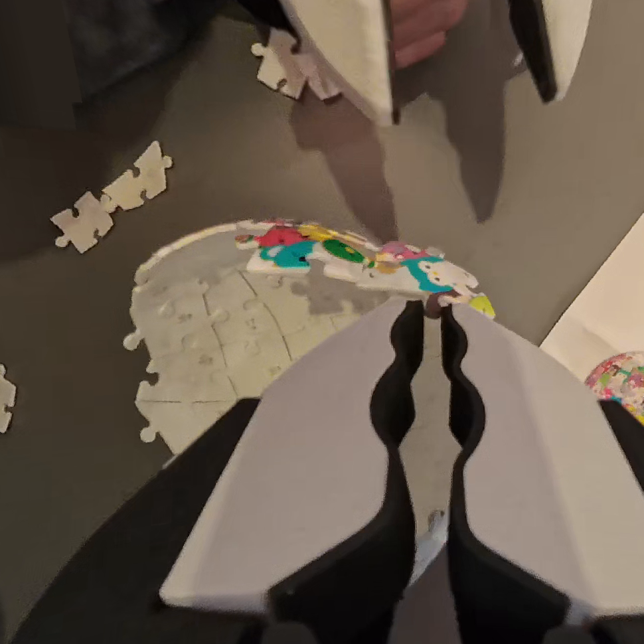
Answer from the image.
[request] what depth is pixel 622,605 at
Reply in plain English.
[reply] The photo places pixel 622,605 at a depth of 5.5 cm.
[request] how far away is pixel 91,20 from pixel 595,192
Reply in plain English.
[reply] distance from pixel 595,192 to pixel 91,20 is roughly 24.3 cm
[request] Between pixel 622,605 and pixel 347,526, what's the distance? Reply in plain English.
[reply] Measured point to point, pixel 622,605 and pixel 347,526 are 3.5 cm apart.
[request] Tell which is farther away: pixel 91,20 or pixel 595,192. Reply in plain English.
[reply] Looking at pixel 91,20 and pixel 595,192, the one further back is pixel 91,20.
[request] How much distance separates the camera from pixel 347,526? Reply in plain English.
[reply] The estimated depth of pixel 347,526 from the camera is 7.0 cm.
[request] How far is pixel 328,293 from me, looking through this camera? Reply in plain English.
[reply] The camera sees pixel 328,293 at a depth of 20.4 cm.
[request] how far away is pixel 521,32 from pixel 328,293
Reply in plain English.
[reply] In the real scene, pixel 328,293 and pixel 521,32 are separated by 10.9 cm, point to point.
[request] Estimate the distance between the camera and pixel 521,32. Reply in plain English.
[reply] Pixel 521,32 appears at a camera distance of 12.3 cm.
